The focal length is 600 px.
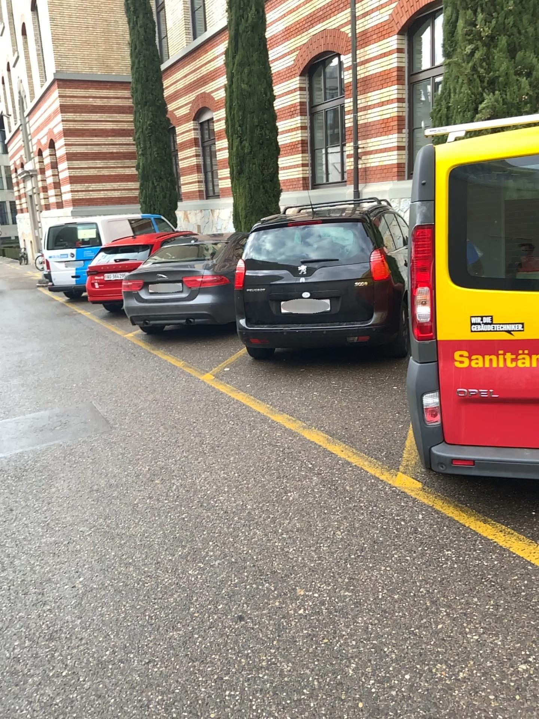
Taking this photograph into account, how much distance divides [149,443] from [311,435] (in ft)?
3.90

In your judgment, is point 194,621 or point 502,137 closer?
point 194,621

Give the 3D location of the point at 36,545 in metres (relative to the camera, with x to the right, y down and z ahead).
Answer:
(-1.21, 1.01, 3.13)

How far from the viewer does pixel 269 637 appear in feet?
7.60

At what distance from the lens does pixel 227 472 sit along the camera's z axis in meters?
3.85

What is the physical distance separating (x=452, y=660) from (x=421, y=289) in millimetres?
1628

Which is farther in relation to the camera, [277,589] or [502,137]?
[502,137]

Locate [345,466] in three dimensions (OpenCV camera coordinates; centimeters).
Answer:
(49, 72, 378)

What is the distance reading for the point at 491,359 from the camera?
9.32ft

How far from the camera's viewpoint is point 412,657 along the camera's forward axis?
2150mm

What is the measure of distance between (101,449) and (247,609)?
217 cm

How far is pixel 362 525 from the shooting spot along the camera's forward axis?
305 cm

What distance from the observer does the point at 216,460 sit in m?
4.03

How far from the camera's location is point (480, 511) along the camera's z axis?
3070 mm

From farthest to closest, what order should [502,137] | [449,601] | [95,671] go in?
[502,137]
[449,601]
[95,671]

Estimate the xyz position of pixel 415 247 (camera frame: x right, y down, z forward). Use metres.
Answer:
(0.72, -0.51, 2.92)

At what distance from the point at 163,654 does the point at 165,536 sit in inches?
34.5

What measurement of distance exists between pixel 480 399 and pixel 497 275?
23.6 inches

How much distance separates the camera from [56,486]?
3.81m

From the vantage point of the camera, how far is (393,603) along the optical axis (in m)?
2.44

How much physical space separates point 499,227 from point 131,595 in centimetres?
233

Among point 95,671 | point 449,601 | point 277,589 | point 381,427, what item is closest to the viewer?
point 95,671

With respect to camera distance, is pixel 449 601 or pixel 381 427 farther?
pixel 381 427
